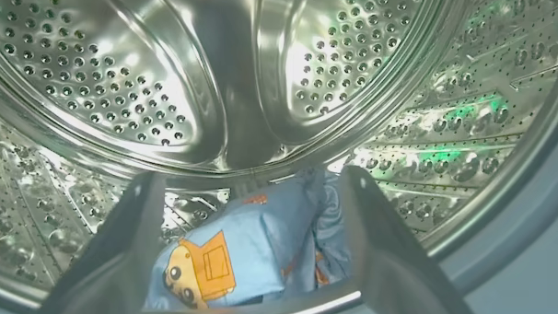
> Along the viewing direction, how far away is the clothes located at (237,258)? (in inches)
Approximately 11.7 inches
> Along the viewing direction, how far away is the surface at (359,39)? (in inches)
Approximately 18.1 inches
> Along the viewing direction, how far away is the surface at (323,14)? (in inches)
Approximately 17.3 inches
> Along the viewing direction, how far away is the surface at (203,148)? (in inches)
Approximately 18.8 inches
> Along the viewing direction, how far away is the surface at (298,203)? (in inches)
Approximately 13.2 inches
